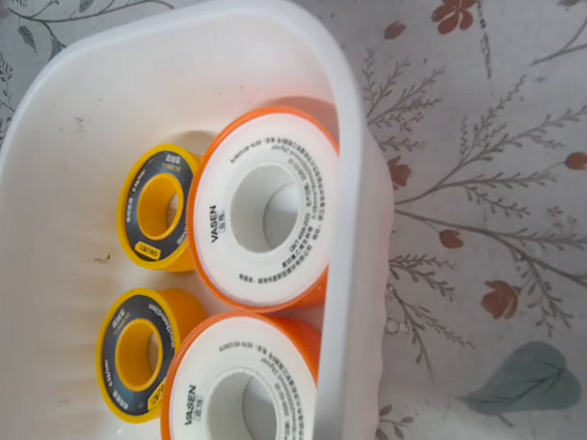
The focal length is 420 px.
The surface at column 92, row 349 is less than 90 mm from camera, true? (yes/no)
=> no
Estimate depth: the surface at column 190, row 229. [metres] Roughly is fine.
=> 0.16 m
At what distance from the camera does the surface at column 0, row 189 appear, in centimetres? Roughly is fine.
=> 17 cm
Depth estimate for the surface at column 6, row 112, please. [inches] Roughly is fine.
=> 13 in
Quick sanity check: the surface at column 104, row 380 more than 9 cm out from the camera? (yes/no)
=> yes
